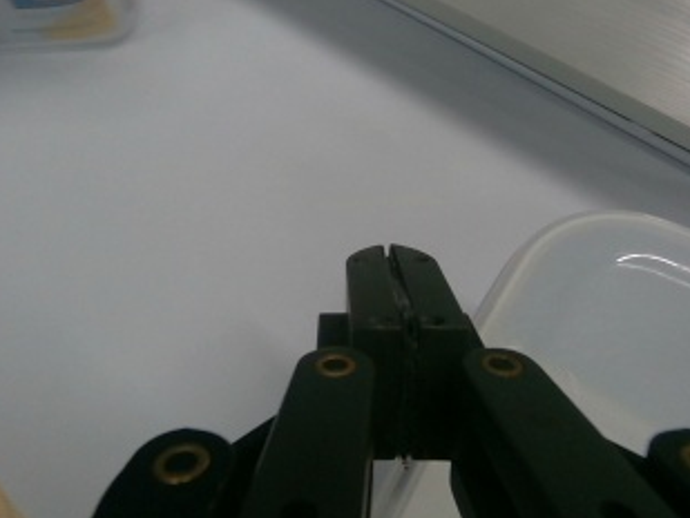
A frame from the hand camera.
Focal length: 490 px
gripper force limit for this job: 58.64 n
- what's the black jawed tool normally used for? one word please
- gripping
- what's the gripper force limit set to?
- the gripper force limit is 58.64 n.
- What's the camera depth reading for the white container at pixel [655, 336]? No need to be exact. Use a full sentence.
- The white container at pixel [655, 336] is at a depth of 164 mm.
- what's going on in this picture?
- a closed black gripper is held over a white surface, with a clear-ish plastic container on the right, part of another container at the top left and a flat metallic-looking object at the top right.
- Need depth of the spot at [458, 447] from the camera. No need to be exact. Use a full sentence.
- The depth of the spot at [458, 447] is 75 mm.
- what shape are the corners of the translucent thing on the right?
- rounded
